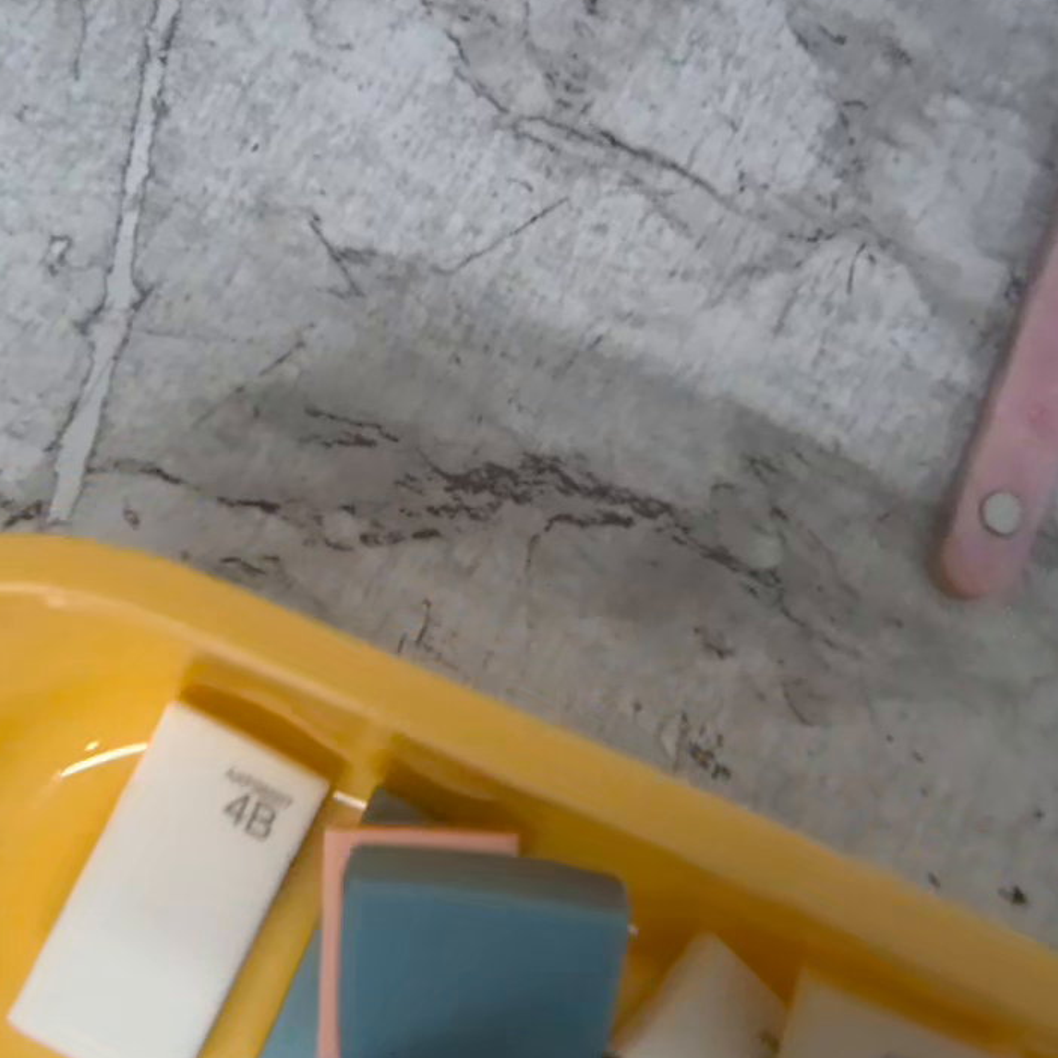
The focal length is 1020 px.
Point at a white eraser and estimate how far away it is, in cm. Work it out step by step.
Location: (210, 822)
Edges: (86, 862), (251, 944)
Size in pixels = √((251 − 86)² + (944 − 862)²) = 184 px
True size ≈ 2.5 cm
Depth = focal length × true size / size in pixels = 1020 × 2.5 / 184 = 13.9 cm
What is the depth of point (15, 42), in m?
0.175
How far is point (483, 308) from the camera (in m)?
0.166
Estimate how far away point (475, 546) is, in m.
0.160
